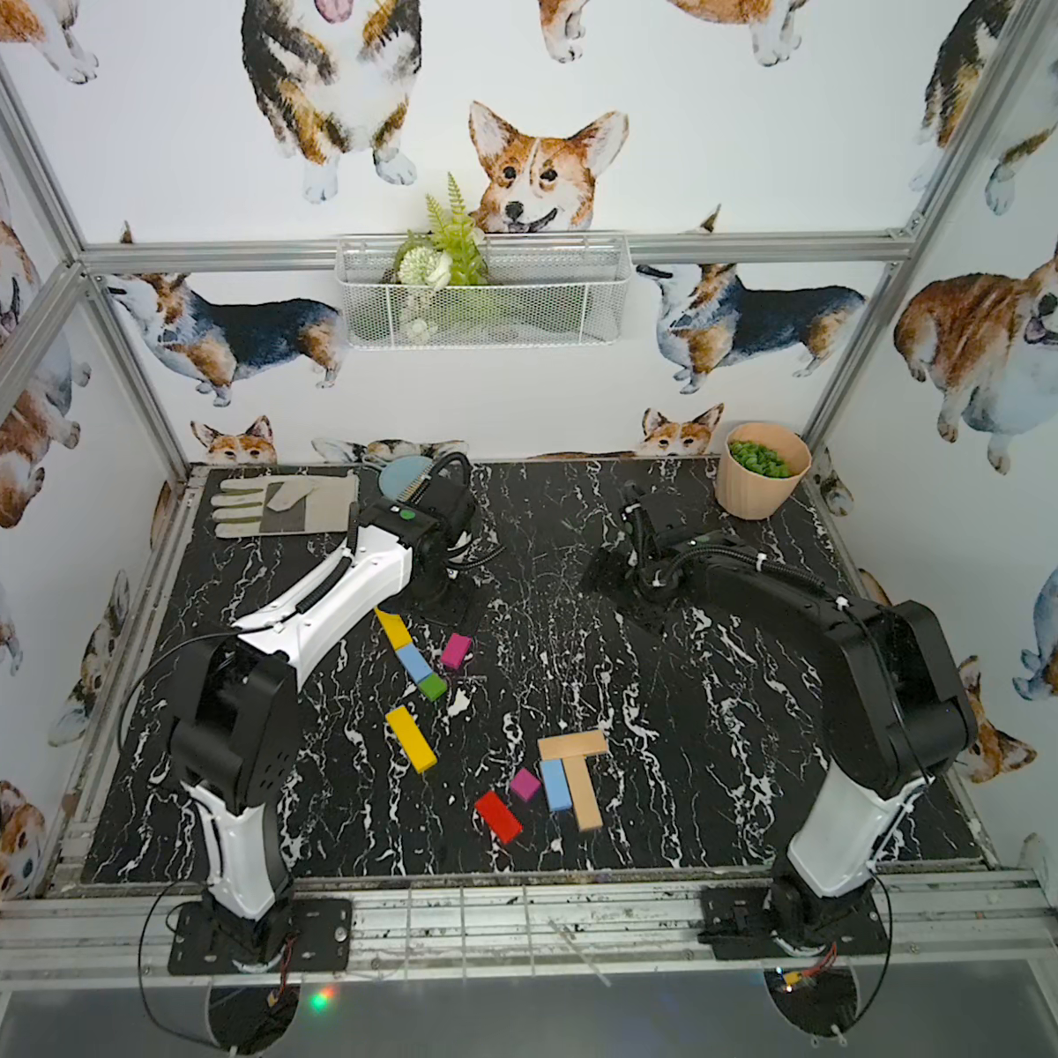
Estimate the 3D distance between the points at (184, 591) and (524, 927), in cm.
70.8
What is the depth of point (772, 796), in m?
0.855
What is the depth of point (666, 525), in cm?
77.5
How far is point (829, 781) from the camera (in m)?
0.586
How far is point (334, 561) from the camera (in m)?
0.593
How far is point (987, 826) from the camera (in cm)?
87.1
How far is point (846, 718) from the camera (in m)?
0.511
